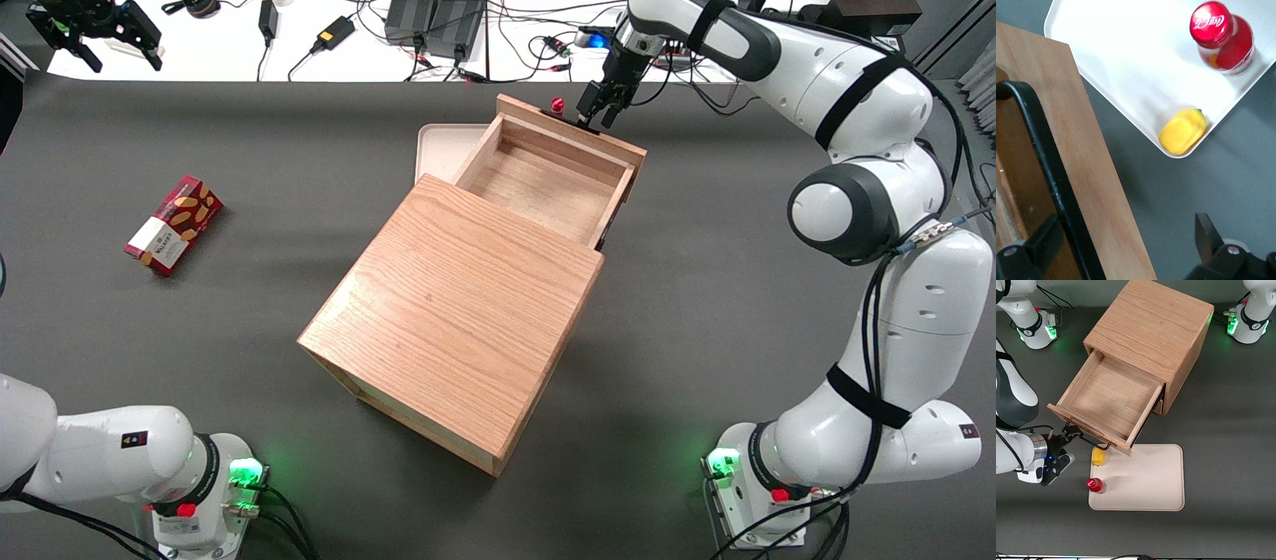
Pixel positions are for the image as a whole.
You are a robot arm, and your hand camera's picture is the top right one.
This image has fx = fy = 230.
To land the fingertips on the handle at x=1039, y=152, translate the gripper 51 mm left, 49 mm up and 16 mm back.
